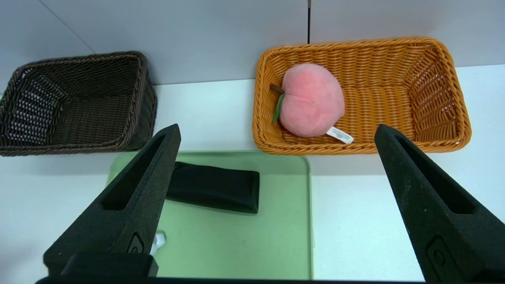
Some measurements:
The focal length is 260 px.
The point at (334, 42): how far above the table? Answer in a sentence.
The point at (334, 42) is 90 millimeters above the table.
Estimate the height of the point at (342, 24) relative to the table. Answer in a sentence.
Relative to the table, the height of the point at (342, 24) is 122 millimeters.
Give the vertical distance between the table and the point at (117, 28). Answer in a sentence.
Relative to the table, the height of the point at (117, 28) is 161 millimeters.
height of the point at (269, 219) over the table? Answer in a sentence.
Relative to the table, the height of the point at (269, 219) is 0 millimeters.
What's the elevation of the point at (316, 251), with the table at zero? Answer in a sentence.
Measured up from the table, the point at (316, 251) is at 0 millimeters.
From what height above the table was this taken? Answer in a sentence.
The lens's height over the table is 433 millimeters.
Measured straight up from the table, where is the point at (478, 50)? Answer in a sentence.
Measured up from the table, the point at (478, 50) is at 38 millimeters.
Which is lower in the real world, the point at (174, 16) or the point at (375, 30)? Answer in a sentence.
The one that's lower is the point at (375, 30).
